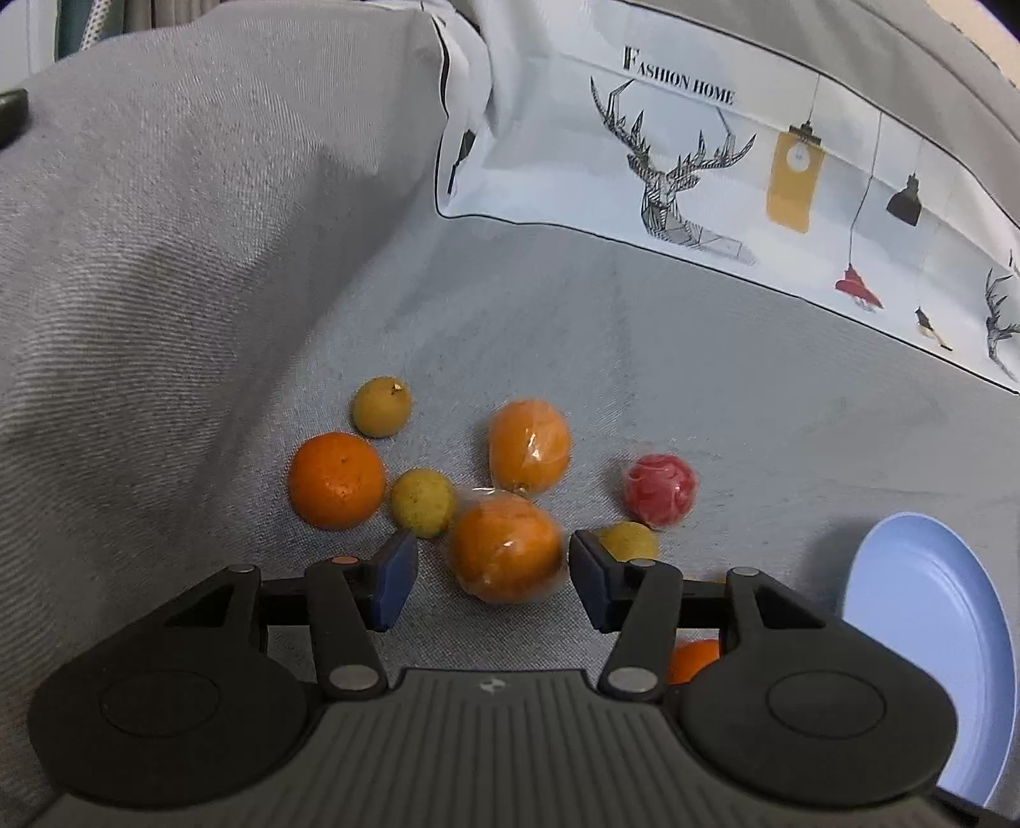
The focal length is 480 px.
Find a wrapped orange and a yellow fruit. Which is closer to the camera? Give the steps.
Wrapped orange: at (507, 548), depth ≈ 15.3 cm
Yellow fruit: at (423, 502), depth ≈ 18.1 cm
Comparison: 15.3 < 18.1
Closer to the camera: wrapped orange
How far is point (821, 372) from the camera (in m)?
0.312
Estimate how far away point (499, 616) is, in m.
0.174
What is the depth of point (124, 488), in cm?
8.8
